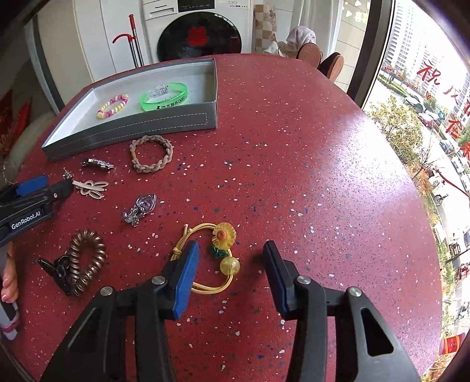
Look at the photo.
In this photo, with respect to the grey tray at <110, 129>, does the bead at <229, 264> appear left or right? right
In the photo, compared with the bead at <229, 264>, is the grey tray at <110, 129> down or up? up
What depth direction, closer to the camera or farther from it, takes the grey tray at <110, 129> to the bead at <229, 264>? closer
